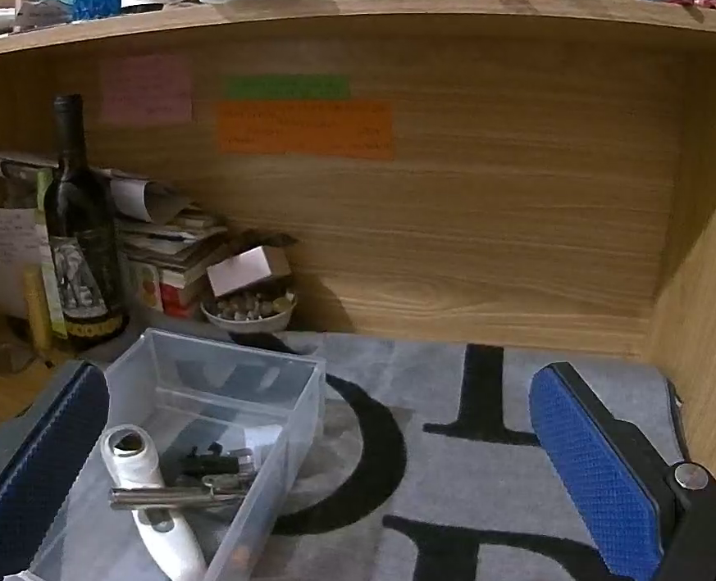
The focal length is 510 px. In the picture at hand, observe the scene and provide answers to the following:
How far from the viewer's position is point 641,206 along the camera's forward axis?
479mm

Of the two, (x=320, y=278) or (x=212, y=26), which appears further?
(x=320, y=278)

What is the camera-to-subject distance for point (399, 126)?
50.8cm

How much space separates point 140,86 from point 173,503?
48.7 cm

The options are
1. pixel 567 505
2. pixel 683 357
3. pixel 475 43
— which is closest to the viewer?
pixel 567 505

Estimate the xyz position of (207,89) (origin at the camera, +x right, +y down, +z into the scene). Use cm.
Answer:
(-17.2, -23.0, 53.3)

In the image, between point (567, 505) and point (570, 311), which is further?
point (570, 311)

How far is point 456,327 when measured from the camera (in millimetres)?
583

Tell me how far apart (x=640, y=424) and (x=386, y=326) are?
0.311m

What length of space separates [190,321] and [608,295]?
464 mm

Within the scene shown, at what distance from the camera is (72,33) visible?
0.316m

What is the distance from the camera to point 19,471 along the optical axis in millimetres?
69

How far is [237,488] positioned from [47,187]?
0.366m

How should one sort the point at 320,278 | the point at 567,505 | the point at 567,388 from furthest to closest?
the point at 320,278 → the point at 567,505 → the point at 567,388

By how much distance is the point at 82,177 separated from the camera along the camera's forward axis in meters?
0.423

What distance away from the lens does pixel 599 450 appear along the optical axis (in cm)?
8.4

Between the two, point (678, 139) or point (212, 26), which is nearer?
point (212, 26)

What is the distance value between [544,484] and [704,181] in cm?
30.4

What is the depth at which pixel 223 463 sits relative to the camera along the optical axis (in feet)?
1.147

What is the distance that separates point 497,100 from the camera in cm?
47.3

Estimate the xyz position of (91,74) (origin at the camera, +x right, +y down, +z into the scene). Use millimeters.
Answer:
(-347, -276, 552)

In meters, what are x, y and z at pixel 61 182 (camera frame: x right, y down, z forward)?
(-0.282, -0.097, 0.415)

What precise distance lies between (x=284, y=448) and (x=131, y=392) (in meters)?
0.160
